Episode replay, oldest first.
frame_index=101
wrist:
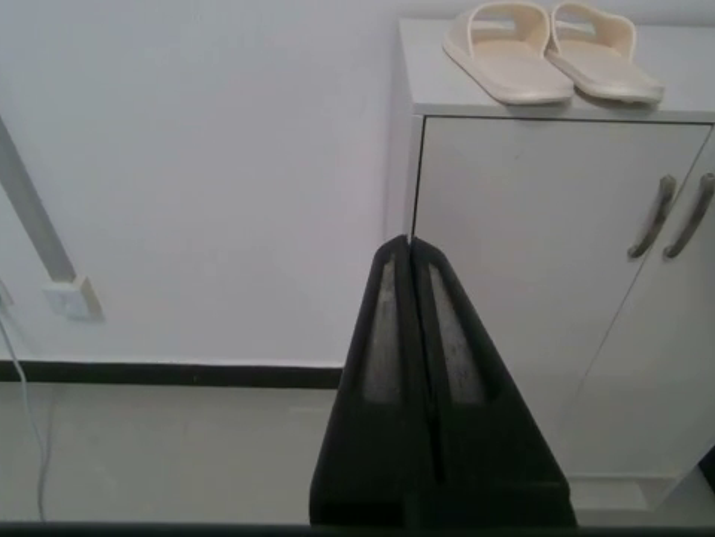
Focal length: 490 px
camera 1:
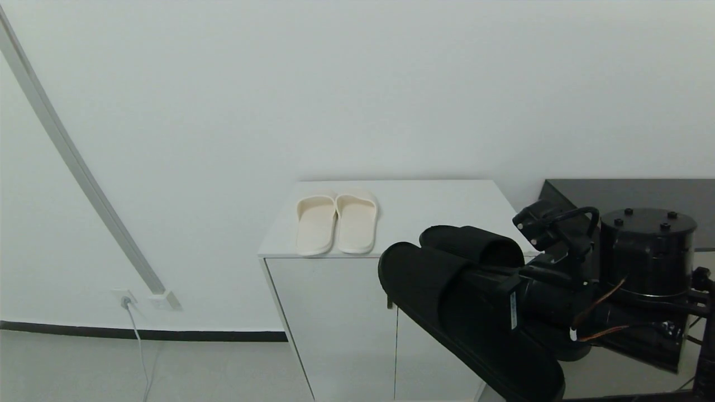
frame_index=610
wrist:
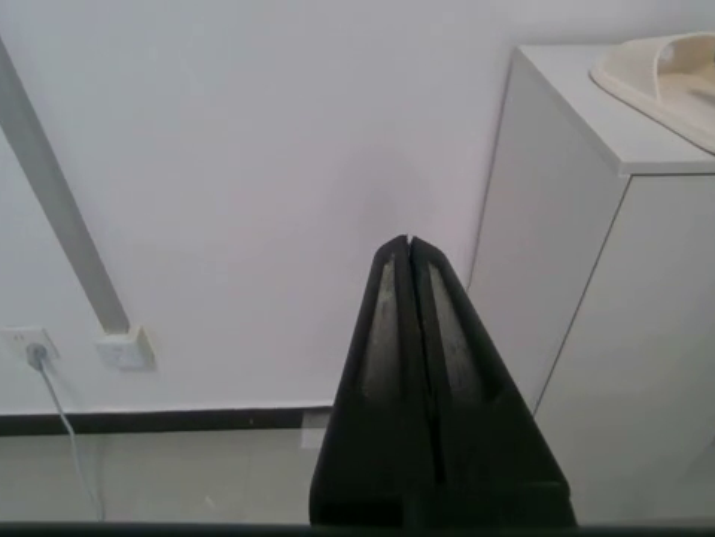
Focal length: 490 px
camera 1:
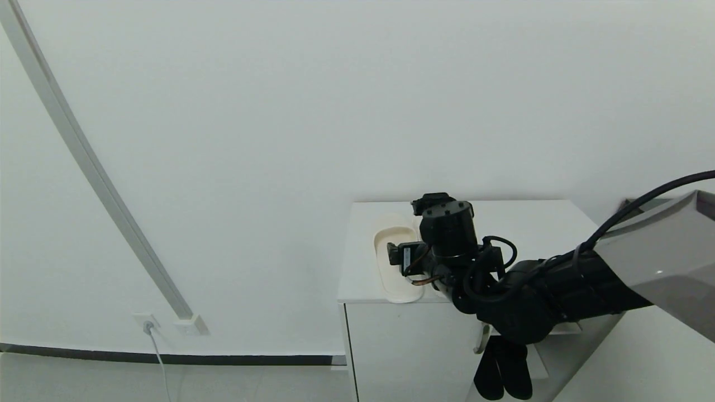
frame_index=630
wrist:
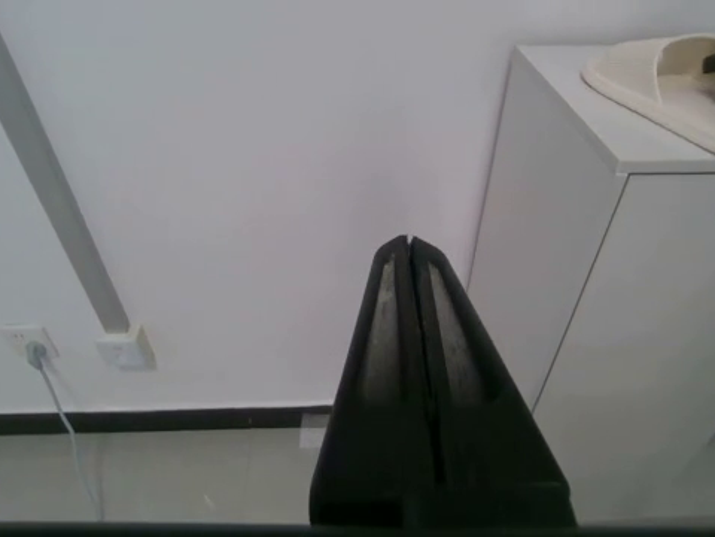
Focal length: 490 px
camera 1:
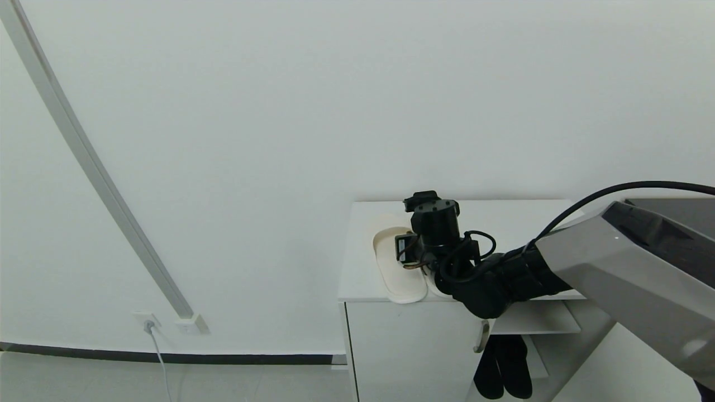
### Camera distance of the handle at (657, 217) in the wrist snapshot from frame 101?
I'd say 38.8 cm.

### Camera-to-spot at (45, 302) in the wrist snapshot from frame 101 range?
Roughly 77.1 cm.

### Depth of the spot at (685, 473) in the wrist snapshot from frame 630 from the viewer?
About 69.5 cm.

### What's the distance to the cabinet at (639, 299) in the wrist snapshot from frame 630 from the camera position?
Close to 35.5 cm.

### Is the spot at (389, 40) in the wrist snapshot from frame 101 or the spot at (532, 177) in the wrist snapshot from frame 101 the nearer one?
The spot at (532, 177) in the wrist snapshot from frame 101.

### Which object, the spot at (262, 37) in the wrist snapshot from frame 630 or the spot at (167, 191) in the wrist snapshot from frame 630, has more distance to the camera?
That's the spot at (167, 191) in the wrist snapshot from frame 630.

